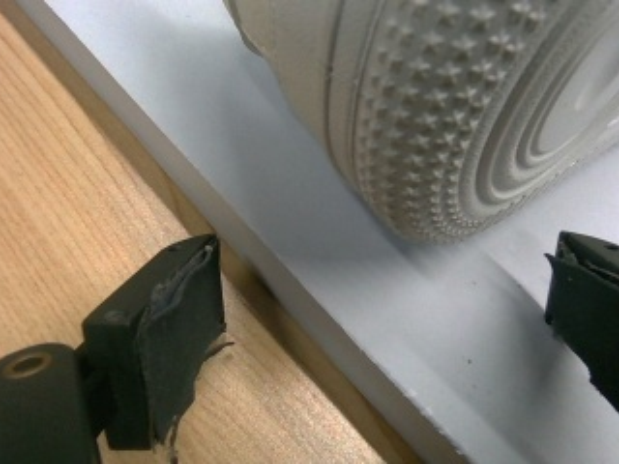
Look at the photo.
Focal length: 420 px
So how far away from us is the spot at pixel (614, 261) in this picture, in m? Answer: 0.073
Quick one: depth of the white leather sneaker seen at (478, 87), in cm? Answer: 5.0
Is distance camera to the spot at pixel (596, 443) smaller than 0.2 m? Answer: Yes.
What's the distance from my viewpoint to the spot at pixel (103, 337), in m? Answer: 0.060
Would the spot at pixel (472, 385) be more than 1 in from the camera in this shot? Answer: Yes.
